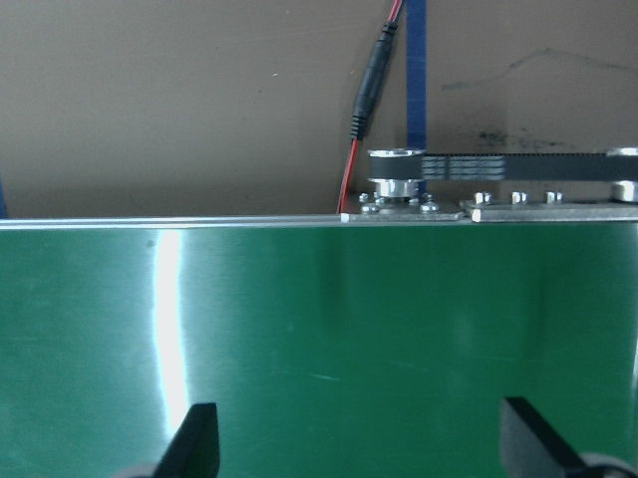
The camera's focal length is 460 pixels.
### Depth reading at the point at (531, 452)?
Approx. 12.3 centimetres

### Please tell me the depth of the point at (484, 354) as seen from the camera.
Approx. 19.5 centimetres

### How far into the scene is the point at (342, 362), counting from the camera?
Approx. 20.0 centimetres

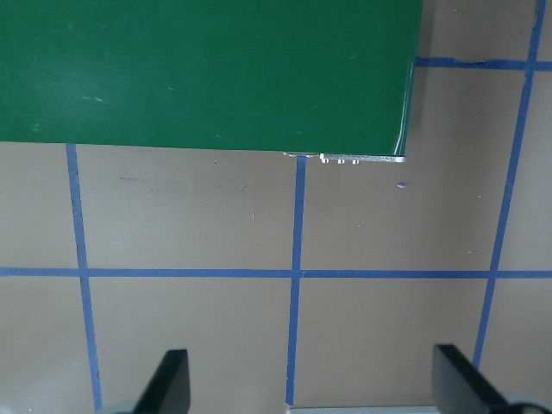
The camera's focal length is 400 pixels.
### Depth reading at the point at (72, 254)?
Approx. 45.2 centimetres

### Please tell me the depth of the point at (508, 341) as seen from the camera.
Approx. 50.9 centimetres

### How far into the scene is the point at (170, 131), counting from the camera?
Approx. 35.0 centimetres

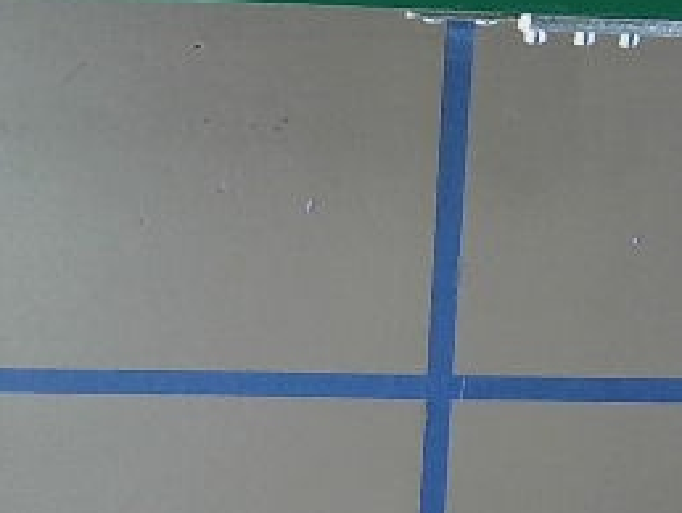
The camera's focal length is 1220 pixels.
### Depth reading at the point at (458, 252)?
Approx. 45.5 centimetres

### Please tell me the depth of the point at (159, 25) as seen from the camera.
Approx. 42.7 centimetres

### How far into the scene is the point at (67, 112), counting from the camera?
Approx. 43.7 centimetres

